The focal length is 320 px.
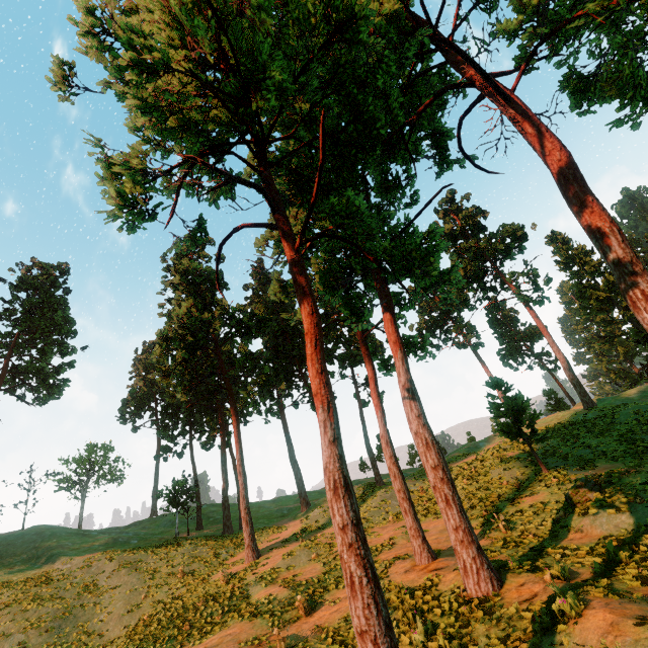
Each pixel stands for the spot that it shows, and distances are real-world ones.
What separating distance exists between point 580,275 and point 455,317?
19.1m

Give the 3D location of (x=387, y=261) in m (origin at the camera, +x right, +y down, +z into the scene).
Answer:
(1.73, -1.71, 8.88)

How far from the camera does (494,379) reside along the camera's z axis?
71.8ft

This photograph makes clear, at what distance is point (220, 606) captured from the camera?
17047mm

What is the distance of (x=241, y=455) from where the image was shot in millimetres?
26578

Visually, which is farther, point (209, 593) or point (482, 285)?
point (482, 285)

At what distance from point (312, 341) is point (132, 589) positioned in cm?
2761

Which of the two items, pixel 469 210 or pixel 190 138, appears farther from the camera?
pixel 469 210

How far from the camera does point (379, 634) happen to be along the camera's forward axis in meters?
4.93

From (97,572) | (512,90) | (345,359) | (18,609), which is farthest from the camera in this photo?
(345,359)

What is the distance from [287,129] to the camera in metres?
16.8

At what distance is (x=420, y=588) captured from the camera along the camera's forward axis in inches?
441

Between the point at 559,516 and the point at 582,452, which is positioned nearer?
the point at 559,516

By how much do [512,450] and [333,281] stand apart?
989 inches

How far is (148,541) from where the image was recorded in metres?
32.2

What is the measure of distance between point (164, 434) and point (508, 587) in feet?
138

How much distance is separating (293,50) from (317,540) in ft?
85.1

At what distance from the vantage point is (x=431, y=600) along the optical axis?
10.3 m

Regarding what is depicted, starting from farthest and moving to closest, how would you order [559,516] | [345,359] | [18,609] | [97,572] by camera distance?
1. [345,359]
2. [97,572]
3. [18,609]
4. [559,516]

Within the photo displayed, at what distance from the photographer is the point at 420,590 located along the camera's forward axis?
1110 centimetres

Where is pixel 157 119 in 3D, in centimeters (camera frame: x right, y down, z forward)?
(-326, -399, 634)

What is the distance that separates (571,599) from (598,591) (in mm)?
1216

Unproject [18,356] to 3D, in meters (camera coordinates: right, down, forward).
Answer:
(-40.04, 4.32, 42.50)
